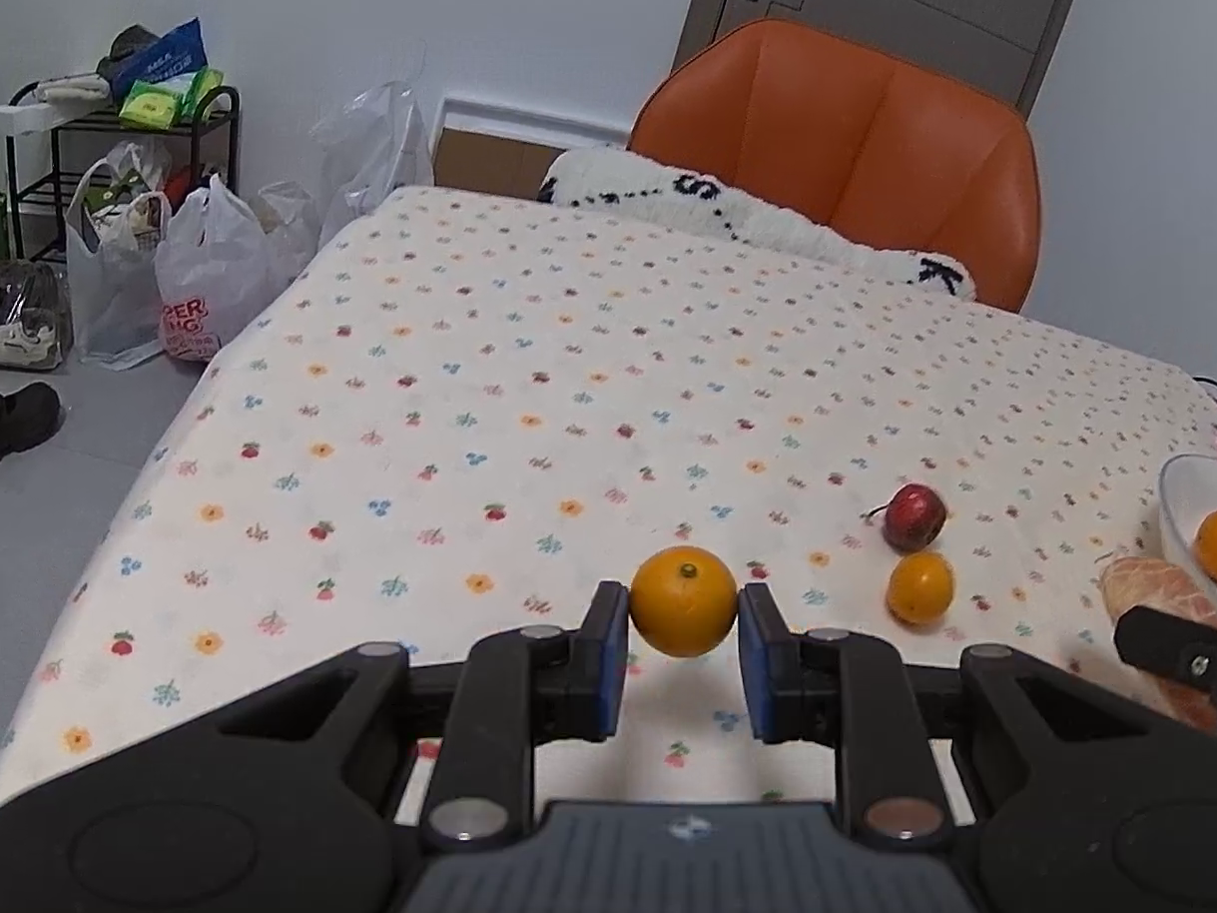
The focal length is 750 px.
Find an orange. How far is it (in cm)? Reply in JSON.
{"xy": [682, 599], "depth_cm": 15.3}
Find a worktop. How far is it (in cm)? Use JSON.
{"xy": [514, 358], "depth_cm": 31.9}
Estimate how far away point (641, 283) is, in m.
0.420
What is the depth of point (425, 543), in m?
0.219
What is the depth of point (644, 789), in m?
0.172
